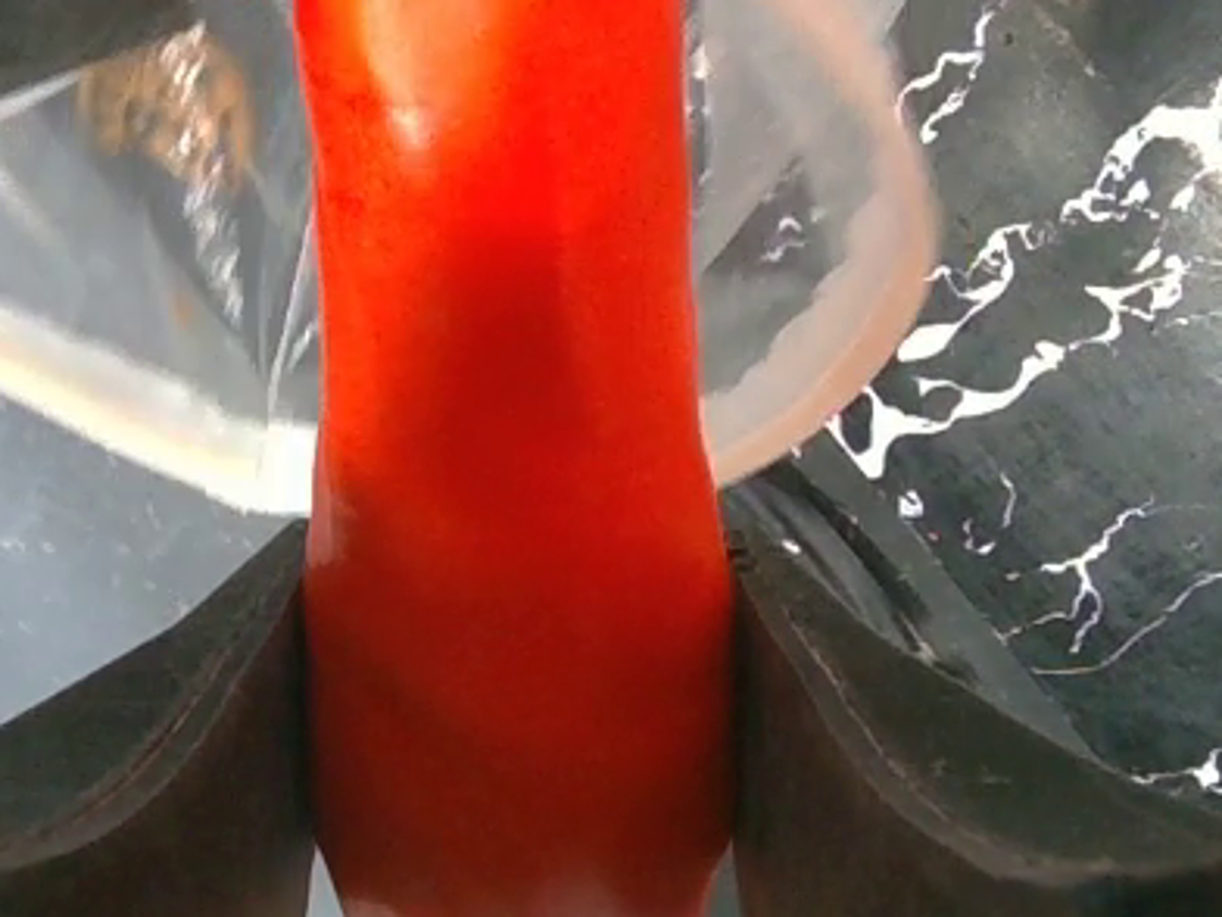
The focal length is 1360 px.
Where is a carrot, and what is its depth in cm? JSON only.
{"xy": [519, 544], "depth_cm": 10.3}
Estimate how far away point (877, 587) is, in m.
0.333
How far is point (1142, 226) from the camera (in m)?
0.271
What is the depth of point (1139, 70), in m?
0.261
